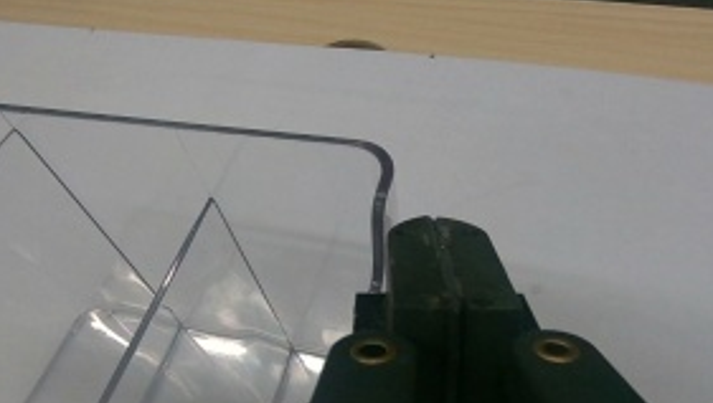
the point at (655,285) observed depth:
0.186 m.
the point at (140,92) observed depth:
0.289 m.
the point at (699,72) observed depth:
0.283 m.
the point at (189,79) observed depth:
0.291 m.
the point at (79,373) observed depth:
0.191 m.
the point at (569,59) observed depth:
0.301 m.
